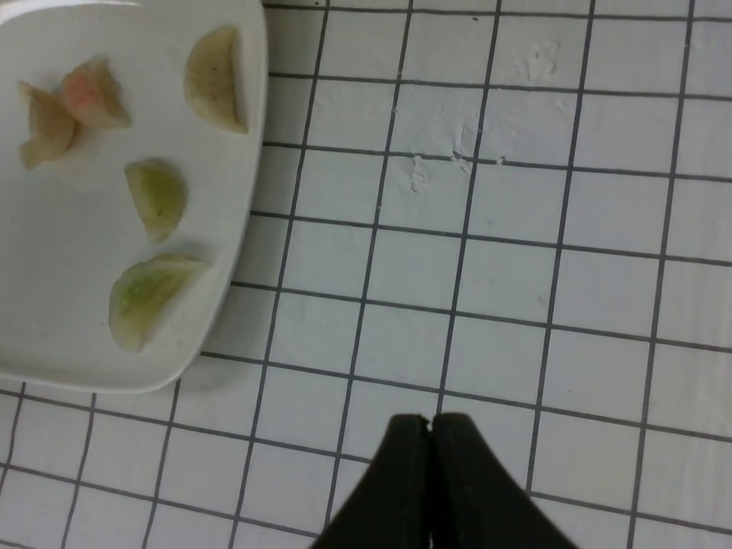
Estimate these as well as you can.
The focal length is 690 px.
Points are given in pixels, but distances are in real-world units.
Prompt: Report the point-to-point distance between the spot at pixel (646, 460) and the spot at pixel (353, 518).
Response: Close to 0.266 metres.

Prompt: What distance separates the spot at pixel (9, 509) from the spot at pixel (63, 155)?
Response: 0.202 metres

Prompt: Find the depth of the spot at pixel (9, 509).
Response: Somewhere near 0.395 metres.

